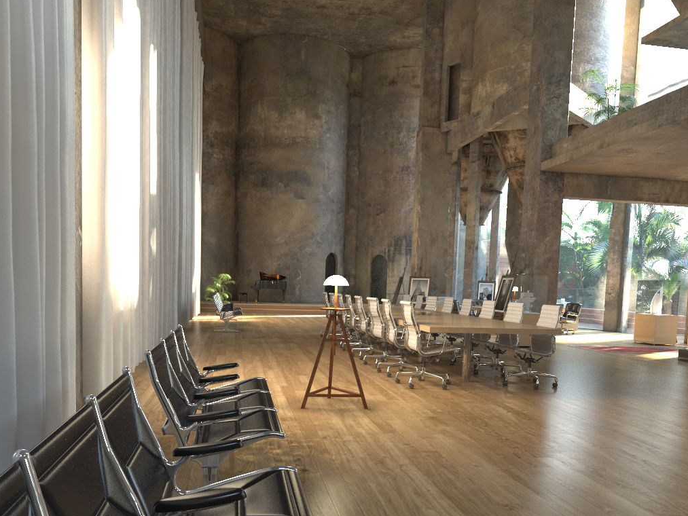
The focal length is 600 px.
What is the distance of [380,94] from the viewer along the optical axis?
27782 millimetres

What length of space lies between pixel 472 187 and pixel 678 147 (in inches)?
351

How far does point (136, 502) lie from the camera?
1742mm

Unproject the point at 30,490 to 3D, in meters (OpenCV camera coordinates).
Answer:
(-0.63, 0.46, 1.14)

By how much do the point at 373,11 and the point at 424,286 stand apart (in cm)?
1166

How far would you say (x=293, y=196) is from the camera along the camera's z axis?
26.1 m

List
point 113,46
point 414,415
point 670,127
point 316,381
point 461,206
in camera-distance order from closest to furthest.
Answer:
1. point 414,415
2. point 113,46
3. point 316,381
4. point 670,127
5. point 461,206

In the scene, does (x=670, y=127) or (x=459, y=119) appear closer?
(x=670, y=127)

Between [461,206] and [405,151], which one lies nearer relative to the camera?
[461,206]

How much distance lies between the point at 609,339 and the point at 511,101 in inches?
260

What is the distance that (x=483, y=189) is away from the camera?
886 inches

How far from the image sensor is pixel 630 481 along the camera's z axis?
366cm

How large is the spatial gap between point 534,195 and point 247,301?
1531 cm

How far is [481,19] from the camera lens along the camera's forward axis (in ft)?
60.7

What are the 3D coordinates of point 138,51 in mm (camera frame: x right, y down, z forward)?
(-2485, -2469, 7607)

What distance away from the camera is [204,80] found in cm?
2584

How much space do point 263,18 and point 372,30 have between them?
441 cm

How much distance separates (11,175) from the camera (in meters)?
3.42

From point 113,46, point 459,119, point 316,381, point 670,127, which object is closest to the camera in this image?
point 113,46

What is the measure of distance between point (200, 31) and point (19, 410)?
22321 mm

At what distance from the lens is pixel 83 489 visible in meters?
1.44

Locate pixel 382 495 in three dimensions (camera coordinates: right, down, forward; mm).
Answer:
(217, 1348, 3263)

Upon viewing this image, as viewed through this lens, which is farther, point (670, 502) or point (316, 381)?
point (316, 381)
